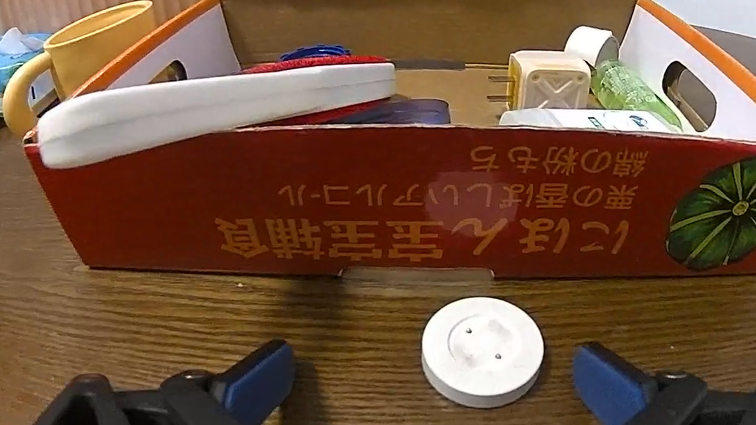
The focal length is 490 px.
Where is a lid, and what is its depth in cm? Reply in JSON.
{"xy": [482, 347], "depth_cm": 15.5}
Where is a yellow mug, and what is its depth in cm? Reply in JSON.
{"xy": [75, 52], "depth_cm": 25.2}
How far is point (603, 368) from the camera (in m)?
0.120
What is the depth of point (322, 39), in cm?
34.3
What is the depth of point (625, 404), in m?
0.105
